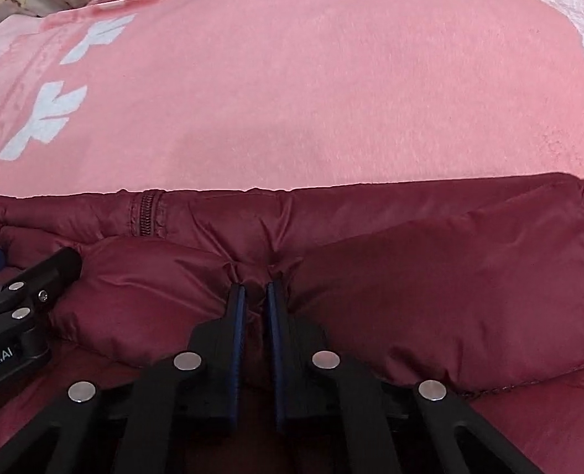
Operator: Which of pixel (x=197, y=212) and pixel (x=308, y=103) is at the greater distance from the camera?
Robot: pixel (x=308, y=103)
Operator: Which of these is closer to the viewer: pixel (x=328, y=76) or pixel (x=65, y=235)?
Robot: pixel (x=65, y=235)
Operator: If I drew a straight line from pixel (x=197, y=212) to pixel (x=425, y=249), how long would it be?
Robot: 9.0 centimetres
Operator: How far away from the viewer does pixel (x=72, y=259) sit?
Robot: 13.1 centimetres
Operator: Find the depth of pixel (x=39, y=300).
Robot: 10.9 centimetres
Operator: If I'm looking through this camera, how far away is pixel (x=425, y=249)?
Robot: 12.0 centimetres
